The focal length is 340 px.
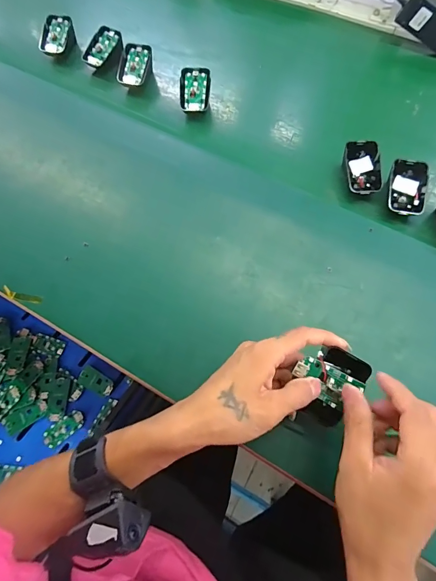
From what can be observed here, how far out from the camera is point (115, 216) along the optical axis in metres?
0.436

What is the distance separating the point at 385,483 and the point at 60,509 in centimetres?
26.1

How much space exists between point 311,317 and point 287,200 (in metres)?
0.155

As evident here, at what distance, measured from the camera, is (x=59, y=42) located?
1.800 ft

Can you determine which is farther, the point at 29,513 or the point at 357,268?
the point at 357,268

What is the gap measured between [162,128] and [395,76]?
447 millimetres

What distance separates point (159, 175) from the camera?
1.491 ft

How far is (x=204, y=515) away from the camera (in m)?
0.500

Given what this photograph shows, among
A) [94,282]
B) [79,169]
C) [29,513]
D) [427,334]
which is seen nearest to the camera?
[29,513]

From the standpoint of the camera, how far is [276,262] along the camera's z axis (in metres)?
0.400

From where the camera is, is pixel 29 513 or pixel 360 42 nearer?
pixel 29 513

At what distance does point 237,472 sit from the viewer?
977 mm

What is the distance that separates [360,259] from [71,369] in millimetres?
490

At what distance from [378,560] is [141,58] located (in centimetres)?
65.1

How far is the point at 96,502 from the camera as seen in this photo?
0.303 meters

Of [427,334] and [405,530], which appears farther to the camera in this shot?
[427,334]

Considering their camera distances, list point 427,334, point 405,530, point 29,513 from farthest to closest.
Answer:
point 427,334
point 29,513
point 405,530

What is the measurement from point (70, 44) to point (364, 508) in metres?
0.740

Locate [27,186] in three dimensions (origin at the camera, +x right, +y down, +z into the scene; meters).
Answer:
(-0.253, -0.140, 0.460)

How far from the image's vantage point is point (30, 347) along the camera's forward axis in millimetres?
622

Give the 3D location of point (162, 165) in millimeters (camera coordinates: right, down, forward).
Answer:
(-76, -172, 462)

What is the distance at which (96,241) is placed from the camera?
1.412 feet

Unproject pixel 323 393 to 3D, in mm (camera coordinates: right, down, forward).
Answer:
(94, 89, 310)
